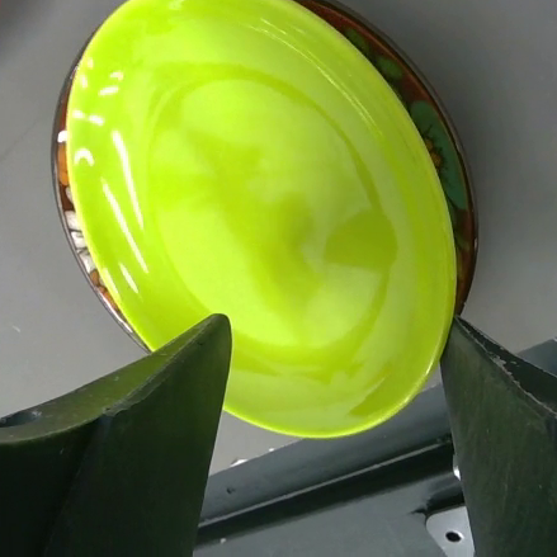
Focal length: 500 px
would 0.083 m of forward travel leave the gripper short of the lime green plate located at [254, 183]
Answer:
no
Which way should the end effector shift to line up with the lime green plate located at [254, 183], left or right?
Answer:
Left, no doubt.
